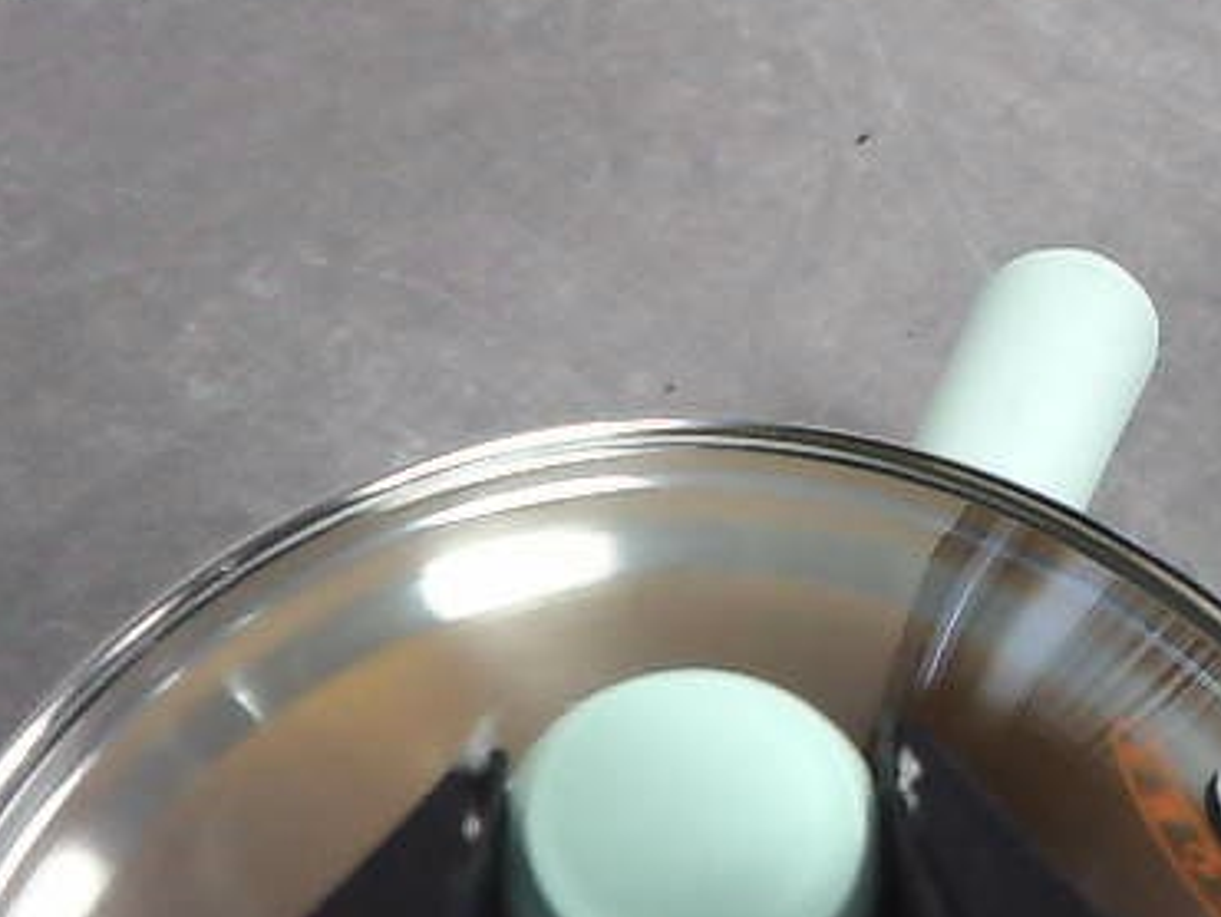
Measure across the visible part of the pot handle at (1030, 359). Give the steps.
Real size ≈ 3.1 cm
Edge pixels: (964, 330), (1136, 406)
Size in the image = √((1136 - 964)² + (406 - 330)²) = 188 px
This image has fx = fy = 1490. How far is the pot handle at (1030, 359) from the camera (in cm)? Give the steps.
Depth = focal length × real size / size in the image = 1490 × 3.1 / 188 = 24.6 cm
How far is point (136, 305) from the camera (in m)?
0.417
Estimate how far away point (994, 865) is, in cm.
9.5
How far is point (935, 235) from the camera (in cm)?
43.8
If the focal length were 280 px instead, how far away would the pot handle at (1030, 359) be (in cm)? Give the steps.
Depth = focal length × real size / size in the image = 280 × 3.1 / 188 = 4.6 cm
